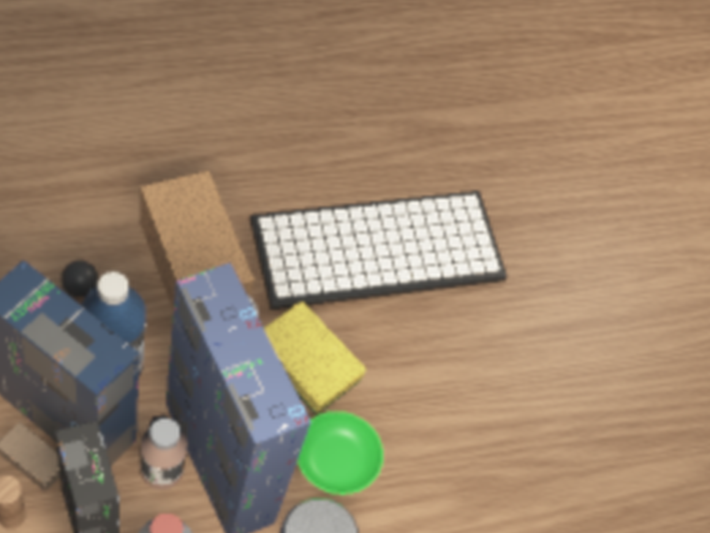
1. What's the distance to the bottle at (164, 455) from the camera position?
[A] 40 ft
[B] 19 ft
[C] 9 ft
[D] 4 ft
[D] 4 ft
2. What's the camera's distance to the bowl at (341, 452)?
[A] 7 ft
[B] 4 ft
[B] 4 ft
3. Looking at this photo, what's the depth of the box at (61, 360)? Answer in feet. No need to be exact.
4 ft.
